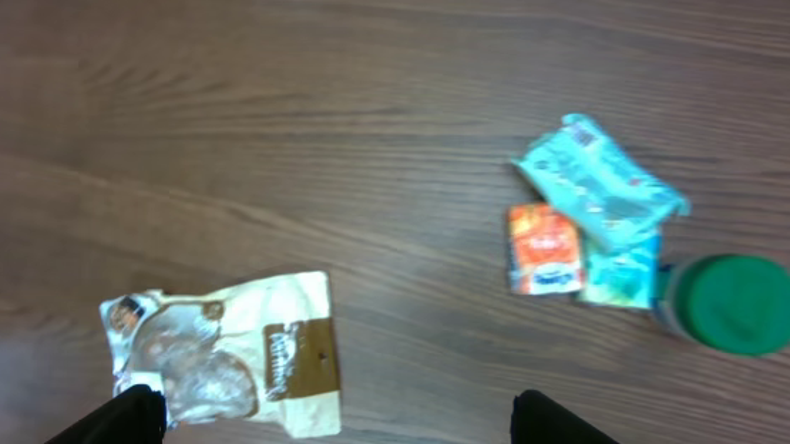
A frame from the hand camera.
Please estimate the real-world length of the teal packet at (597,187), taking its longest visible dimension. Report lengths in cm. Approx. 11 centimeters.
